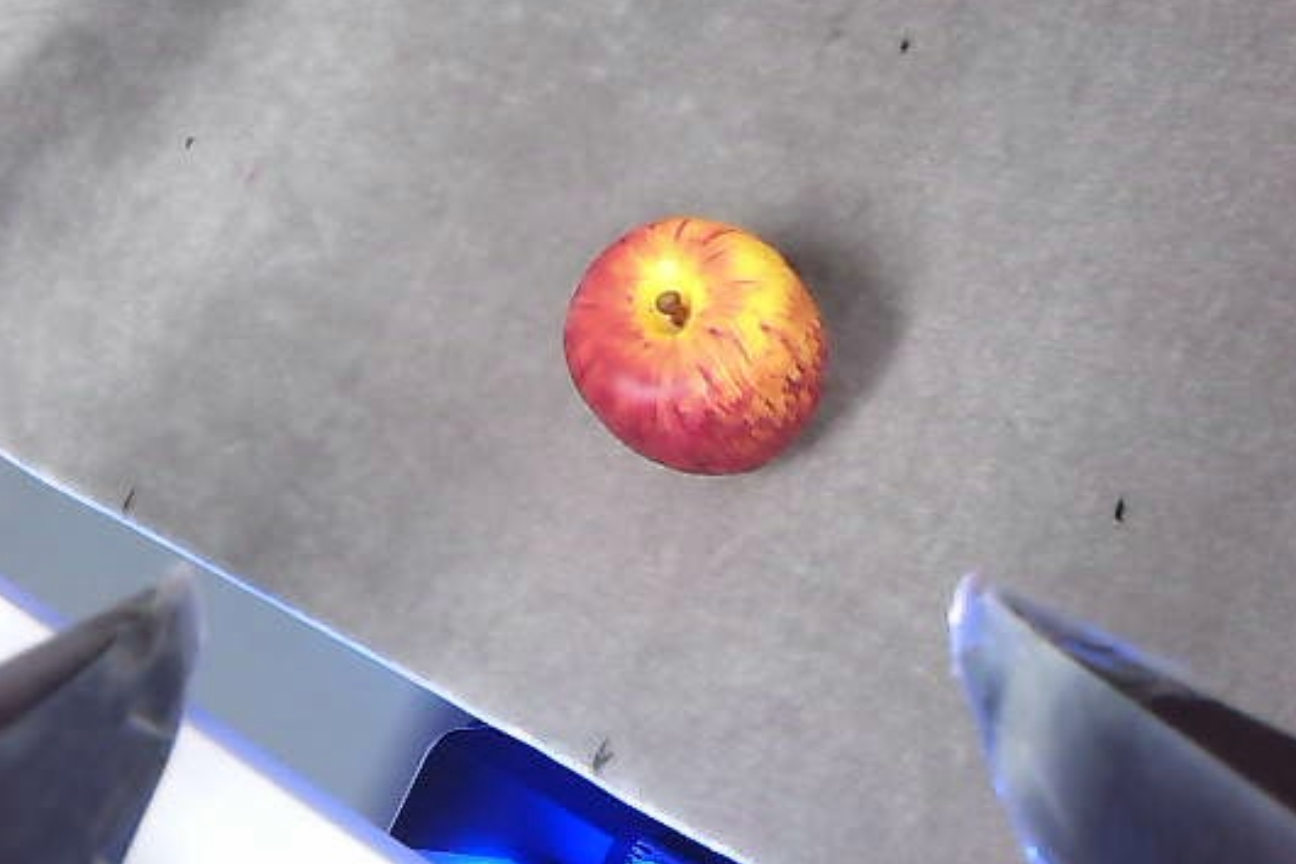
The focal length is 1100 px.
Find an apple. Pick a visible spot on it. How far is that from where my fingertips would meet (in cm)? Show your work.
Where the fingertips would meet: at (584, 606), depth ≈ 13.4 cm
Apple: at (694, 325), depth ≈ 29.6 cm
Ahead = object depth − fingertip depth = 29.6 − 13.4 = 16.2 cm
Right of the fingertips ≈ 2.9 cm
Down from the fingertips ≈ -4.4 cm
Total distance = √(ahead² + right² + down²) = √(16.2² + 2.9² + (-4.4)²) = 17.0 cm
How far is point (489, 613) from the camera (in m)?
0.364
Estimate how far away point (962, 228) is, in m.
0.343
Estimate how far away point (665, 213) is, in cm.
38.3
